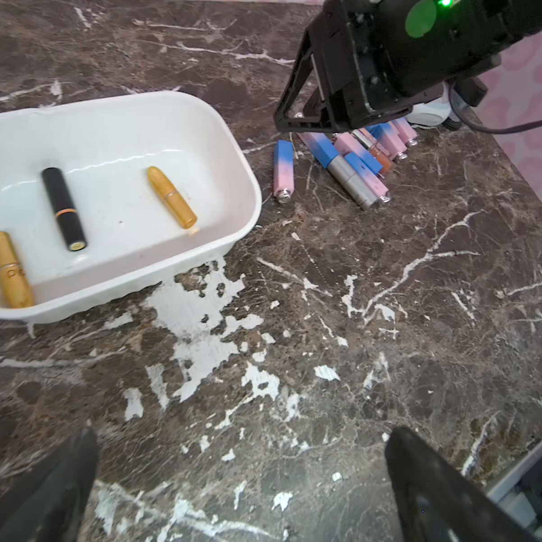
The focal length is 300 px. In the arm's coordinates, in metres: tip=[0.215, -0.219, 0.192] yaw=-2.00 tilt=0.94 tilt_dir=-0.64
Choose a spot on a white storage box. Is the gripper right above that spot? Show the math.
White storage box: at (103, 140)
Where the gripper would land: (185, 429)
Error right in the image ≈ -0.103 m
Error up in the image ≈ 0.245 m
Image right, in the arm's axes = (cos(yaw), sin(yaw)) = (cos(-2.00), sin(-2.00)) = (-0.416, -0.909)
Image up, in the arm's axes = (-sin(yaw), cos(yaw)) = (0.909, -0.416)
Move = error right × image right + error up × image up = -0.103 × (-0.416, -0.909) + 0.245 × (0.909, -0.416) = (0.266, -0.008) m
New position = tip + move = (0.215, -0.219) + (0.266, -0.008) = (0.481, -0.227) m
Length of the move = √(0.266² + (-0.008)²) = 0.266 m
Lined up (within 0.02 m)? 0.266 ≥ 0.02, so no
